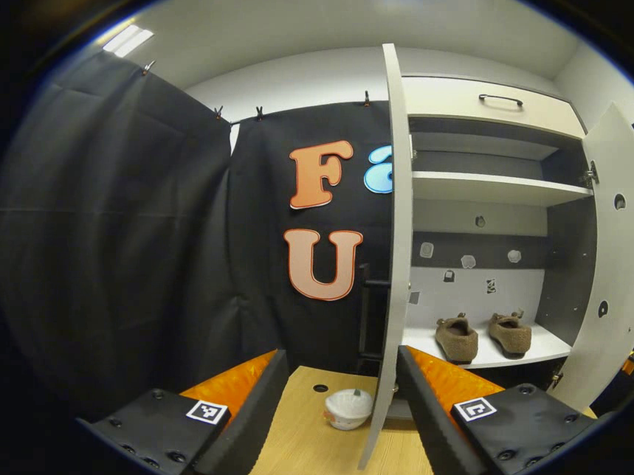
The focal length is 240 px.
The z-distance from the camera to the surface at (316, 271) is 93.7 cm.
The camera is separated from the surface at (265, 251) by 103.8 cm.
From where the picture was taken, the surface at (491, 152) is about 57.6 cm away.
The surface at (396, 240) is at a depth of 19.3 cm.
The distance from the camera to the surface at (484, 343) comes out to 47.3 cm.
